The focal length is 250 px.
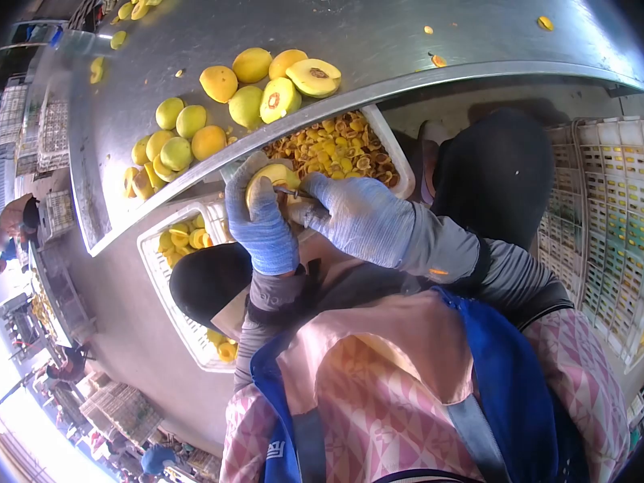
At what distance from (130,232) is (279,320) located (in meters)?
1.244

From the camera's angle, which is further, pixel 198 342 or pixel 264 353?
pixel 198 342

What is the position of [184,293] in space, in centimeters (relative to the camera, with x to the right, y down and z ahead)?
(-23.4, 8.8, 36.8)

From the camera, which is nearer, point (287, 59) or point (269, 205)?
point (269, 205)

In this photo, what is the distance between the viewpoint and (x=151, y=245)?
2.283 ft

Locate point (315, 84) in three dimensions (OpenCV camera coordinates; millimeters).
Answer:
(-7, -198, 266)

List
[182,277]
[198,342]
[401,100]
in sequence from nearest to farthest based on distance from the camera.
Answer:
[182,277], [401,100], [198,342]

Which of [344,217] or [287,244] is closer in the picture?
[344,217]

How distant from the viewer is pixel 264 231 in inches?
9.56

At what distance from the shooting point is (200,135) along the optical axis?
0.336m

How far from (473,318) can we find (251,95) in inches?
15.13

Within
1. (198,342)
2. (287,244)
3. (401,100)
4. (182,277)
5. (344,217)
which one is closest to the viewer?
(344,217)

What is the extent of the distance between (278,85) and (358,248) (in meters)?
0.245

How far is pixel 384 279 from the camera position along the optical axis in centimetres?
35.2

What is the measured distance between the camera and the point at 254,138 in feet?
0.979

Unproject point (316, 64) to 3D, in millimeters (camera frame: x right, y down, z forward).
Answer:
(-6, -240, 271)

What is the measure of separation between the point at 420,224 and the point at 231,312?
12.46 inches

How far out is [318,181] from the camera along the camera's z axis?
23.4 centimetres

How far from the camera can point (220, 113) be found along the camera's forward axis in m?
0.358

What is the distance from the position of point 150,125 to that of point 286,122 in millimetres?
346

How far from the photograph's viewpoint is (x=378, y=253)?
22.5 cm

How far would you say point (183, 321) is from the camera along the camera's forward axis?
730 millimetres

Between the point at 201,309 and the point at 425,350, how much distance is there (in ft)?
1.127
